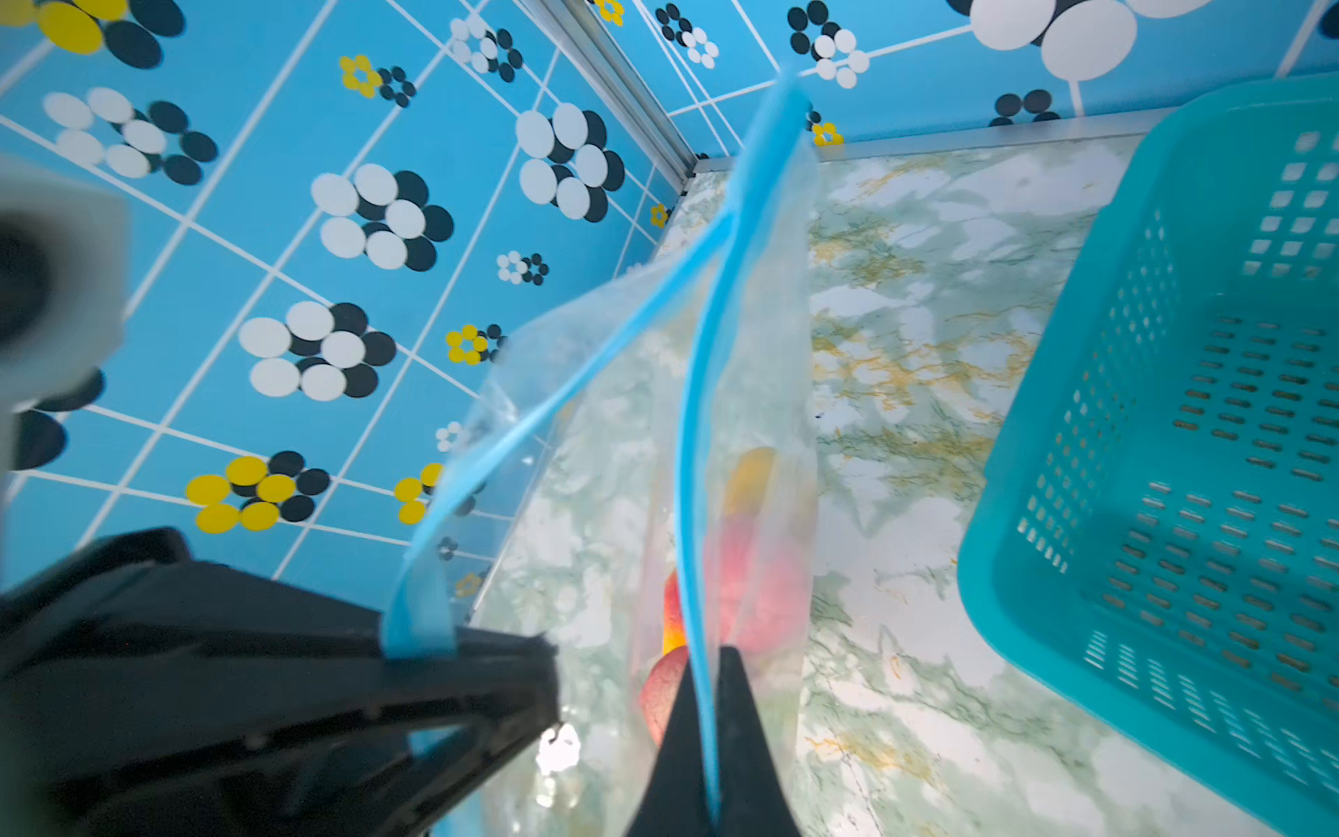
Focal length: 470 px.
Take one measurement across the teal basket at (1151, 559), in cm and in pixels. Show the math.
True span ≈ 25.0 cm
Opposite edges: (1148, 136), (1148, 748)
Span in the image = 748 - 136 = 612 px
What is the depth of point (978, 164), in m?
0.399
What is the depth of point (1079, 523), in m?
0.258
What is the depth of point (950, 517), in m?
0.309
